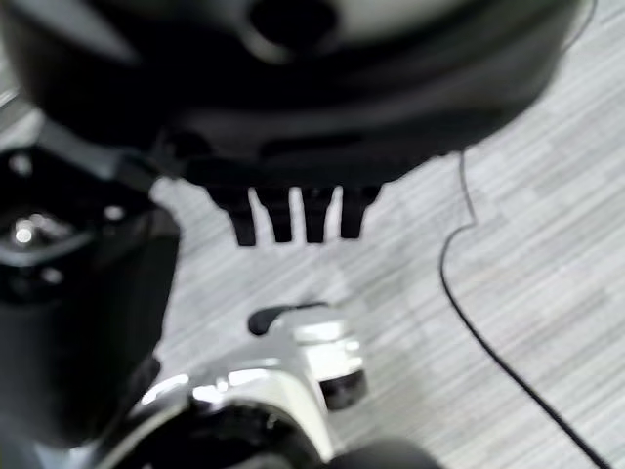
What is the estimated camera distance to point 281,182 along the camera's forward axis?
78mm

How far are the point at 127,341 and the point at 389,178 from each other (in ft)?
0.344

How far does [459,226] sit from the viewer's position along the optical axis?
0.614 metres

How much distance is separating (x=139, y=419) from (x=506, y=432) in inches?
27.39

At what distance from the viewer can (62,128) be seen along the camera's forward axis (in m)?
0.070

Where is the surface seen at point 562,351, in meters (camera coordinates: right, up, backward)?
(0.487, -0.208, -0.560)

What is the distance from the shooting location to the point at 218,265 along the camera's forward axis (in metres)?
0.697

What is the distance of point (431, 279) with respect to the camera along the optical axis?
613 millimetres

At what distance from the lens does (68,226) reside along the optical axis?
82 millimetres

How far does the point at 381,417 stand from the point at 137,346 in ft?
2.056

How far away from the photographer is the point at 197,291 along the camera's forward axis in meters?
0.700

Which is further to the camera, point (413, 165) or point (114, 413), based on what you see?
point (114, 413)

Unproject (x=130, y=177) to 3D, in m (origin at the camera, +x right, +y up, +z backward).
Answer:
(-0.055, 0.020, -0.090)

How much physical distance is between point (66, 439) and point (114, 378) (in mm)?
23

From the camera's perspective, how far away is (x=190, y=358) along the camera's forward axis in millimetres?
686

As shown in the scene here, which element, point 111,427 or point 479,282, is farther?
point 479,282

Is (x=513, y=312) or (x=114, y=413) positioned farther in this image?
(x=513, y=312)
